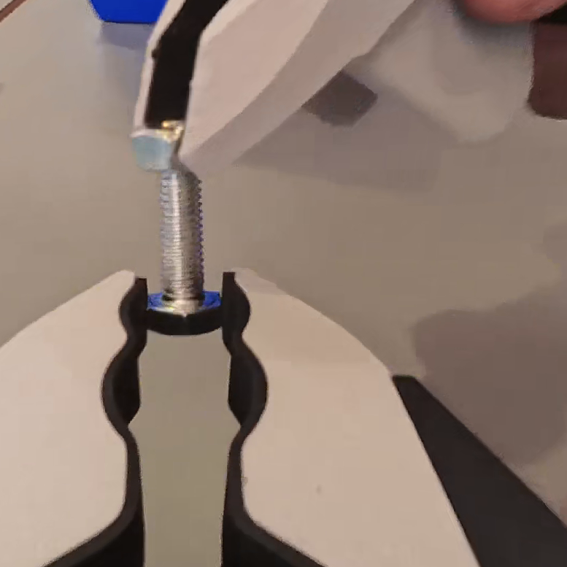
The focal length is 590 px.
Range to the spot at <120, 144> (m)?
The camera is 0.351 meters from the spot at <120, 144>.
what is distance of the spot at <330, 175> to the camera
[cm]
About 29.5 centimeters.
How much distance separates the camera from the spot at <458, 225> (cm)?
Approximately 26.0 centimeters.
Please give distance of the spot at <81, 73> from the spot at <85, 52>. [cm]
I get 2.9 centimeters.
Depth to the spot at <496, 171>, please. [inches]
10.8 inches or so.
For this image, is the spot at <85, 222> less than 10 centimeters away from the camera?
Nope
